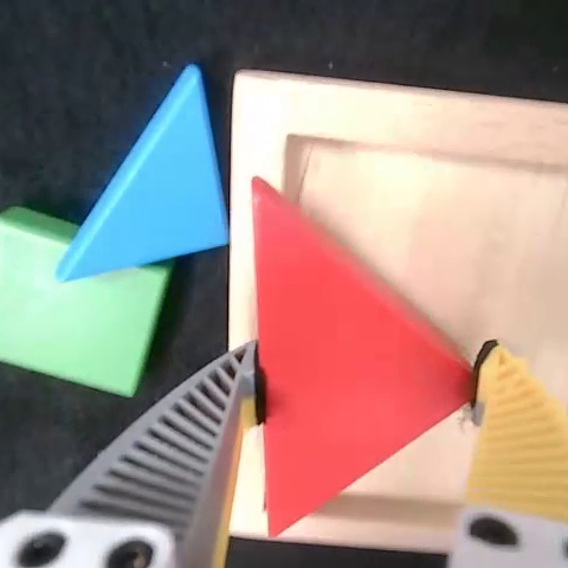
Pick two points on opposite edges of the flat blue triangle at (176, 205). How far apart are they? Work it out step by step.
Actual span: about 2.4 cm
Endpoints: (119, 168), (227, 238)
Span in the image = sqrt((227 - 119)^2 + (238 - 168)^2) = 129 px
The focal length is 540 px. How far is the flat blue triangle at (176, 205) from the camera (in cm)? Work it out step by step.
Depth = focal length * actual span / span in the image = 540 * 2.4 / 129 = 10.0 cm
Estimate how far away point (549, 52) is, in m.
0.098
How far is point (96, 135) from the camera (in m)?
0.106
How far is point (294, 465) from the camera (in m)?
0.123
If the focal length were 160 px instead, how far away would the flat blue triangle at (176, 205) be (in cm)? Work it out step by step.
Depth = focal length * actual span / span in the image = 160 * 2.4 / 129 = 3.0 cm
